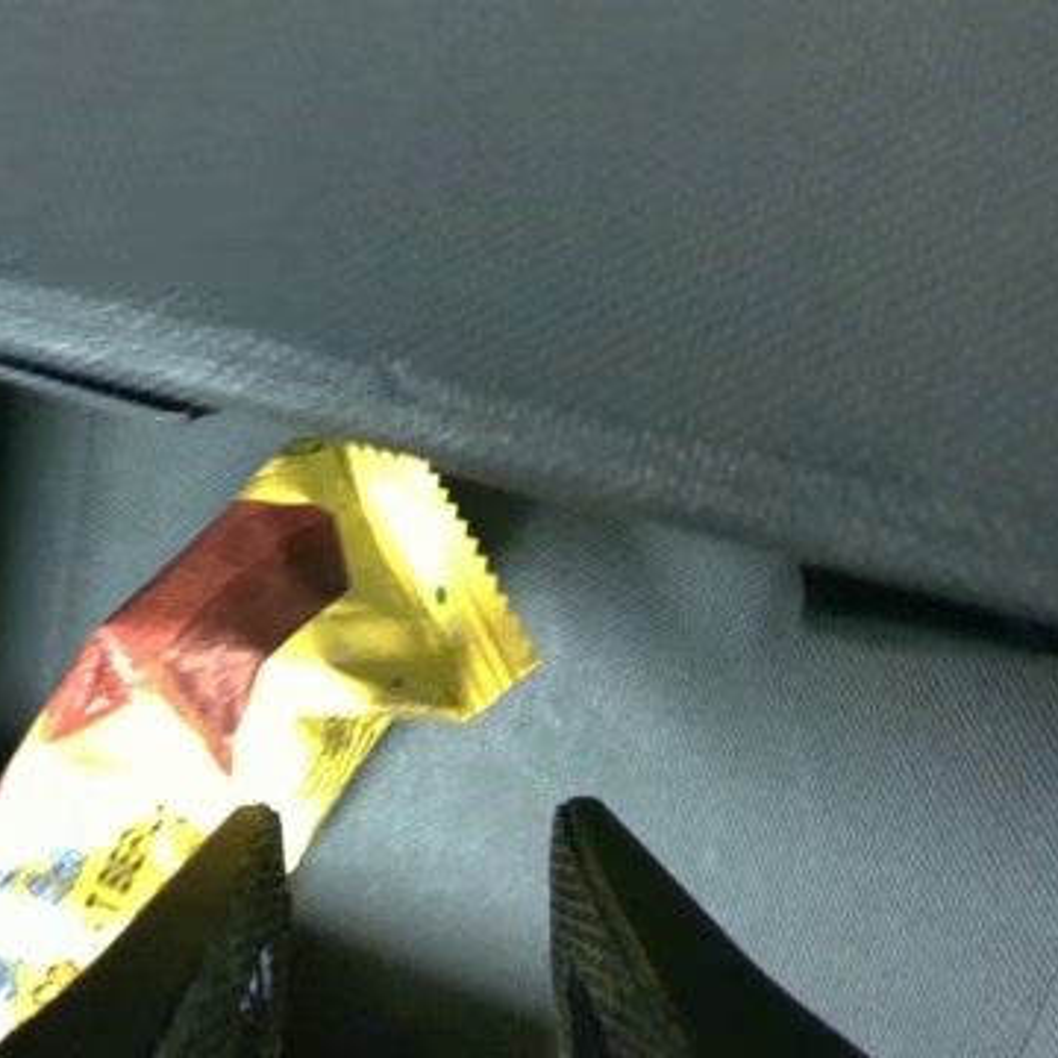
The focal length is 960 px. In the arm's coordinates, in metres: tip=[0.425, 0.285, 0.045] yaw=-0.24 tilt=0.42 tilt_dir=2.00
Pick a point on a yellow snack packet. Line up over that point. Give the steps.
Yellow snack packet: pixel (318, 627)
Where the gripper would land: (497, 725)
Offset right in the picture ≈ -0.015 m
Offset up in the picture ≈ 0.021 m
Picture right, in the arm's axes = (cos(yaw), sin(yaw)) = (cos(-0.24), sin(-0.24)) = (0.971, -0.238)
Picture up, in the arm's axes = (-sin(yaw), cos(yaw)) = (0.238, 0.971)
Move = offset right · picture right + offset up · picture up = -0.015 · (0.971, -0.238) + 0.021 · (0.238, 0.971) = (-0.010, 0.024) m
Goal = tip + move = (0.425, 0.285) + (-0.010, 0.024) = (0.415, 0.309) m
Distance to move = √((-0.010)² + 0.024²) = 0.026 m
Lined up already (within 0.02 m)? 0.026 ≥ 0.02, so no
